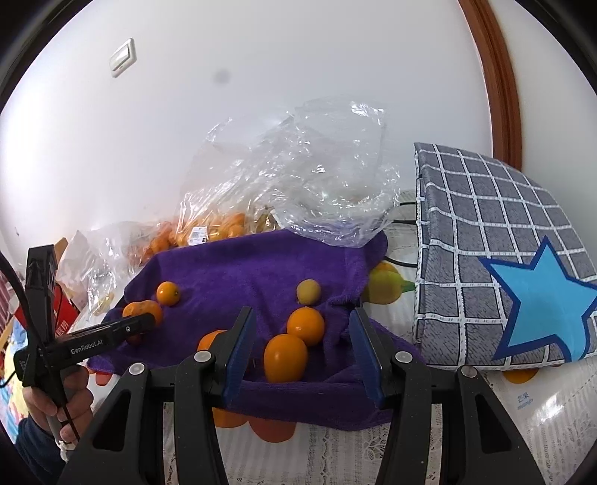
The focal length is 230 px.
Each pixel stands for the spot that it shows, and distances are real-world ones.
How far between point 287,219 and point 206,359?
25.2cm

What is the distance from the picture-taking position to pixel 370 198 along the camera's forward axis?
0.26 meters

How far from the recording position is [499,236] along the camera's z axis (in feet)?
0.60

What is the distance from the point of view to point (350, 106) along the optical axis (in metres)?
0.20

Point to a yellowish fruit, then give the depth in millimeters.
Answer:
(309, 292), 214 millimeters

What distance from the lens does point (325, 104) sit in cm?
20.0

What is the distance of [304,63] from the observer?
0.32m

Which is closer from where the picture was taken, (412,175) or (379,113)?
(379,113)

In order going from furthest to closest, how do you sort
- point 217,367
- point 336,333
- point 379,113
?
point 379,113 > point 336,333 > point 217,367

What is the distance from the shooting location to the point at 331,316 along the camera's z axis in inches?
7.29

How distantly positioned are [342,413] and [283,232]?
22.2cm

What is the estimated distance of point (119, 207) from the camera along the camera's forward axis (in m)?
0.51

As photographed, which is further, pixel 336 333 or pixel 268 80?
pixel 268 80

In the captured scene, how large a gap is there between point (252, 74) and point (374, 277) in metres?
0.42

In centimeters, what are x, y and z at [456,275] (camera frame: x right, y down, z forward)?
(14.5, 2.0, 18.2)

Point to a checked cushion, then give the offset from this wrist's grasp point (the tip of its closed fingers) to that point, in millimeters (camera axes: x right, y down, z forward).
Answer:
(496, 239), offset (210, -53, 55)

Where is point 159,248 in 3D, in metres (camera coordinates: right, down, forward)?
(-0.303, -0.012, 0.419)

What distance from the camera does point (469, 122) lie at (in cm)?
32.7

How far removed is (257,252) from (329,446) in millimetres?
246
